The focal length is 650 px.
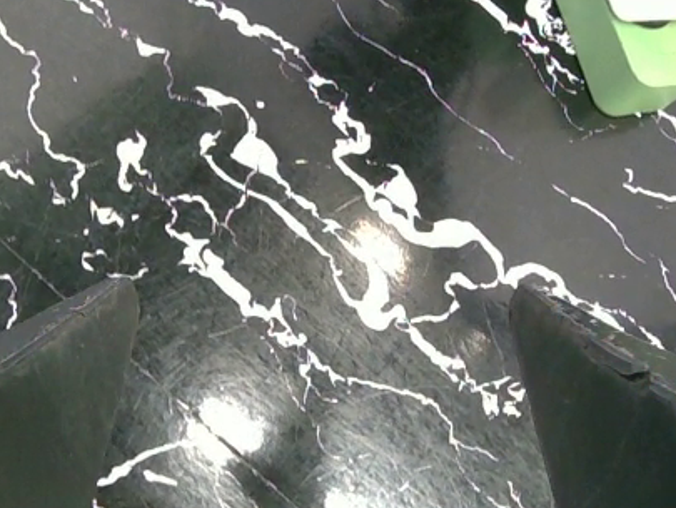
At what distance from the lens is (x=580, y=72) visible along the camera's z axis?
31.8 cm

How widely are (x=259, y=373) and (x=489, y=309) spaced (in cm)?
9.8

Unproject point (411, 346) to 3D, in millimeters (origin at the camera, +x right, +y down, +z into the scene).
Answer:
(28, 36, 255)

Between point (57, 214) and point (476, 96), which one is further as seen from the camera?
point (476, 96)

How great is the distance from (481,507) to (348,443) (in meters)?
0.056

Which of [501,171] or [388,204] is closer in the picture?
[388,204]

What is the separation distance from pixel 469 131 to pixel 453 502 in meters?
0.154

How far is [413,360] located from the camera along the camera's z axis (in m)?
0.253

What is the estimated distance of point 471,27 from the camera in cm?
30.8

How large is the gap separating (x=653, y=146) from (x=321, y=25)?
173mm

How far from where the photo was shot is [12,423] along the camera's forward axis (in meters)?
0.094

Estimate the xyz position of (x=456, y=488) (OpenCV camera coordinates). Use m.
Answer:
(0.044, 0.086, 0.244)

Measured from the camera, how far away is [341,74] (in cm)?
28.1

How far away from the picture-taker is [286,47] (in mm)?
277

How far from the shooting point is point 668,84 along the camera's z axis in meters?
0.286

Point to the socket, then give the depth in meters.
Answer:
(581, 0), 0.302 meters

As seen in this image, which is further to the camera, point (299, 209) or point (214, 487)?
point (299, 209)

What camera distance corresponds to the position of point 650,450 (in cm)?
9.0
